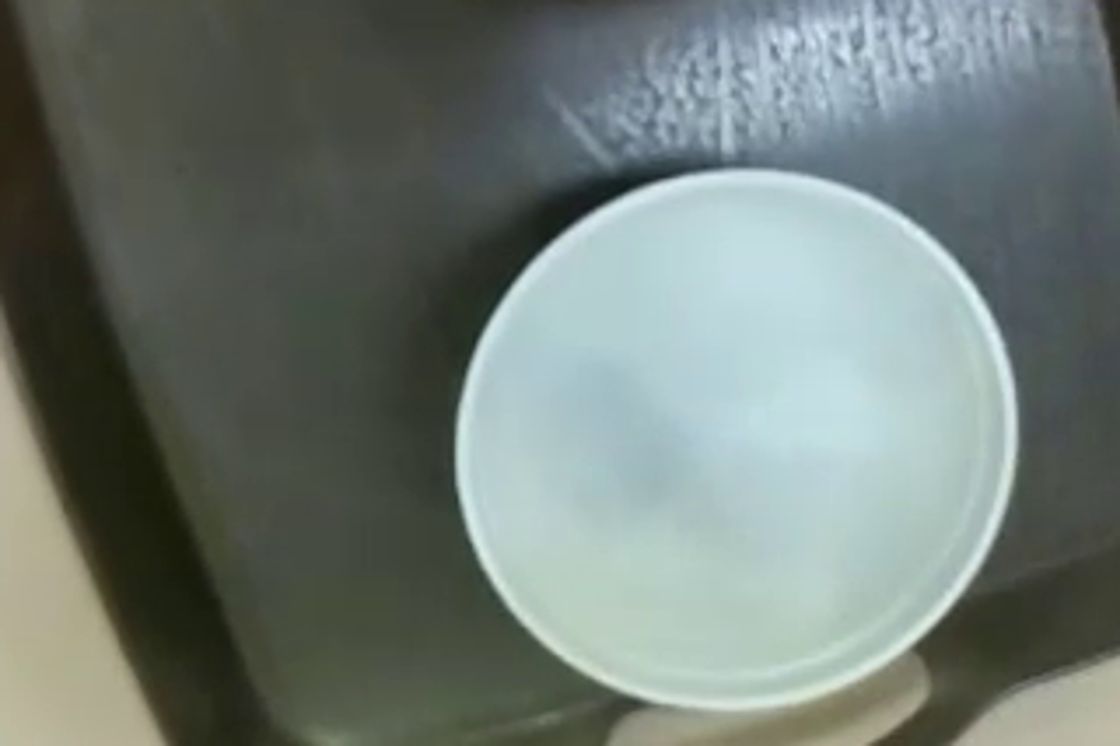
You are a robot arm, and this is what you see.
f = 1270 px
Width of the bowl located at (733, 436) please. About 11 cm.
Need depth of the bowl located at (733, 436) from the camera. I'd estimate 28 cm.
